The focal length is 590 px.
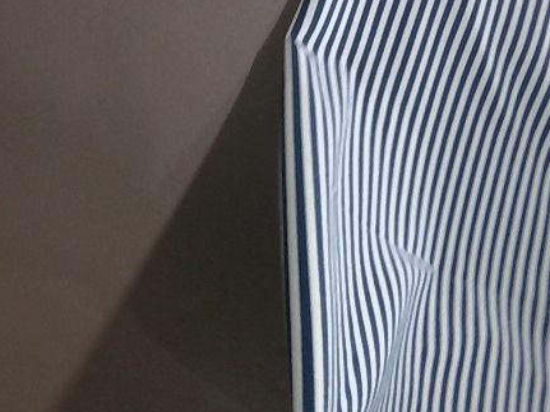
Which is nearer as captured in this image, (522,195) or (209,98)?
(209,98)

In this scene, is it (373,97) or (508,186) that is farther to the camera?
(508,186)

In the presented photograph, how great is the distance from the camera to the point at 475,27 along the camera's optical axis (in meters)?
0.285

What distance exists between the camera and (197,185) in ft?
0.837

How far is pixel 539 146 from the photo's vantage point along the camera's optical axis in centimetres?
29.6

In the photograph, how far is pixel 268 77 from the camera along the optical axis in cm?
25.9

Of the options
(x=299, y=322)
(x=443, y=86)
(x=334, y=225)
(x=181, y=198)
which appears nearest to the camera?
(x=299, y=322)

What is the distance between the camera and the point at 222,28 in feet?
0.832

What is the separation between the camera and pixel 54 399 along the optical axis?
0.243m

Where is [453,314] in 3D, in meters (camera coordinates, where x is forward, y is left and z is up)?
(0.282, -0.084, -0.051)

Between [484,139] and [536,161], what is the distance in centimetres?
3.1

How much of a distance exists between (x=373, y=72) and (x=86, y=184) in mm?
135

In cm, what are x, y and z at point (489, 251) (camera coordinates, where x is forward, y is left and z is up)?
(28.8, -10.3, -2.2)

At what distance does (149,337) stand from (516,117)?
0.661 feet

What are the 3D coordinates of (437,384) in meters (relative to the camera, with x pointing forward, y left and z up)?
(0.278, -0.074, -0.082)

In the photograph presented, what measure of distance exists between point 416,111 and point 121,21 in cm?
13.7

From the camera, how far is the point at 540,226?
0.974ft

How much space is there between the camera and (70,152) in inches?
9.43

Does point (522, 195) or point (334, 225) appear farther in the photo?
point (522, 195)

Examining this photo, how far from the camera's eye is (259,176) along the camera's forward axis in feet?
0.861

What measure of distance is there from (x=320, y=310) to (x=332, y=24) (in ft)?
0.431

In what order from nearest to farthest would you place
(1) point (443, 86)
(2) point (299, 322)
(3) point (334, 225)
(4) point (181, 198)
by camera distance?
(2) point (299, 322)
(3) point (334, 225)
(4) point (181, 198)
(1) point (443, 86)

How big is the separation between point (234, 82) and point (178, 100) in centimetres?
2.6
